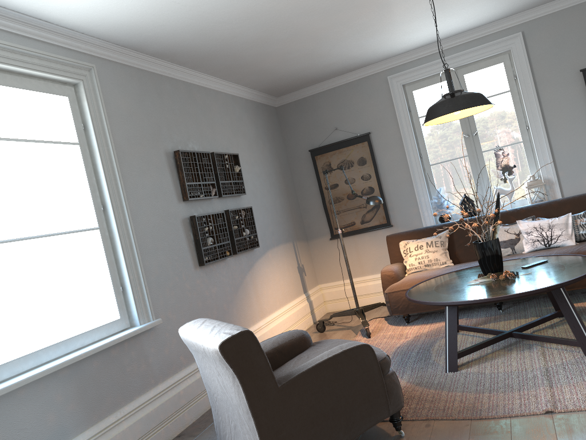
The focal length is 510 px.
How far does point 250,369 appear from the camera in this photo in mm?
2232

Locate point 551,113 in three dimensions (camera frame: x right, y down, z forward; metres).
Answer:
(2.67, -1.07, 5.24)

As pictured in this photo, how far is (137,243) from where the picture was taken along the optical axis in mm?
3514

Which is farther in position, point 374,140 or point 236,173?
point 374,140

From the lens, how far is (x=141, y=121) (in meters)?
3.85

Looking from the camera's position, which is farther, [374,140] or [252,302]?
[374,140]

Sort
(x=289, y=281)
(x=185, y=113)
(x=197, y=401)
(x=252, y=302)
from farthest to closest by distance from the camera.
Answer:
(x=289, y=281), (x=252, y=302), (x=185, y=113), (x=197, y=401)

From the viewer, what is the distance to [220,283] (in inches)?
171

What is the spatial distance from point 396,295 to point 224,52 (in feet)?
8.67

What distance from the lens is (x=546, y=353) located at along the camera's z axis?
3.24m

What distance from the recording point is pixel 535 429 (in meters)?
2.37

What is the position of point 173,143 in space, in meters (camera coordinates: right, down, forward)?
(-0.98, -0.60, 4.17)

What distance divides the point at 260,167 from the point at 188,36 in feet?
6.54

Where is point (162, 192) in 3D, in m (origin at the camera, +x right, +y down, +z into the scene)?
(-1.00, -0.19, 3.90)

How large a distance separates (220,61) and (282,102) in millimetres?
1896

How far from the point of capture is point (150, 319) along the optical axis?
3.42m

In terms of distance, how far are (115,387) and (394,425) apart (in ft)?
5.41

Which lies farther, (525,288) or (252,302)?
(252,302)

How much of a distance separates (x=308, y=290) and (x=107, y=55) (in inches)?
138

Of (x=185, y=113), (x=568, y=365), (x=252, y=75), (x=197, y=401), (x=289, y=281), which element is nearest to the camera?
(x=568, y=365)

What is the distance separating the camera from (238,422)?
241cm

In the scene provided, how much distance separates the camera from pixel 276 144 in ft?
20.2

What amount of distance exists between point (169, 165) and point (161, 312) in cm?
119
